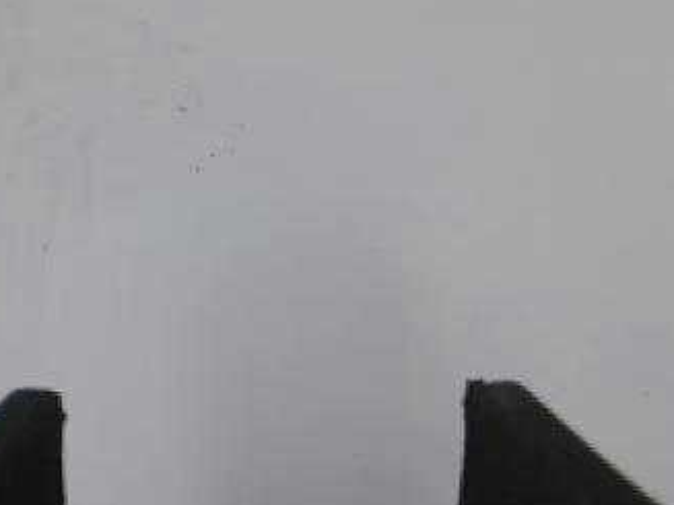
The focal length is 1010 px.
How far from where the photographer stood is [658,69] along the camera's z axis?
0.52 metres

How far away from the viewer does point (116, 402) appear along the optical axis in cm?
39.0

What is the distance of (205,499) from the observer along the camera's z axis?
0.37m

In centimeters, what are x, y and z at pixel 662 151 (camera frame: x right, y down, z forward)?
(15.3, -4.8, 48.9)

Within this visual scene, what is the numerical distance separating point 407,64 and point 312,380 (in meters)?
0.19

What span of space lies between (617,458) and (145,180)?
0.23 metres

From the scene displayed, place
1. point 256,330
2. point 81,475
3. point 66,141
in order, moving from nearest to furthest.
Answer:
point 81,475 → point 256,330 → point 66,141

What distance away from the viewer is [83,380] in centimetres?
39.5

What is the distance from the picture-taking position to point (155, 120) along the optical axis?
480mm

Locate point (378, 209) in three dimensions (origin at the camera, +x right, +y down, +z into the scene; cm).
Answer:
(1.8, -1.9, 45.6)

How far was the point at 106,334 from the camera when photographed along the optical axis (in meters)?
0.41

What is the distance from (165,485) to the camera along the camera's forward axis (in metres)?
0.37

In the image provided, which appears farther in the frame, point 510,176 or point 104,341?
point 510,176

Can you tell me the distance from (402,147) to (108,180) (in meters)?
0.14

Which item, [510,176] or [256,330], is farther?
[510,176]

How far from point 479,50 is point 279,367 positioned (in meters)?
0.21

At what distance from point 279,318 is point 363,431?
0.199 ft

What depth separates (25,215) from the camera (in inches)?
17.39

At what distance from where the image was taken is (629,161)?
1.584 ft

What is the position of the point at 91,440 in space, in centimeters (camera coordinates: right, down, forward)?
(-9.3, 7.1, 38.0)

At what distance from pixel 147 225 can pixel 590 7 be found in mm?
270

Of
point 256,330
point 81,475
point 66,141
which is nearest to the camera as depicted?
point 81,475

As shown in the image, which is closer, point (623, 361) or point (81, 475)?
point (81, 475)
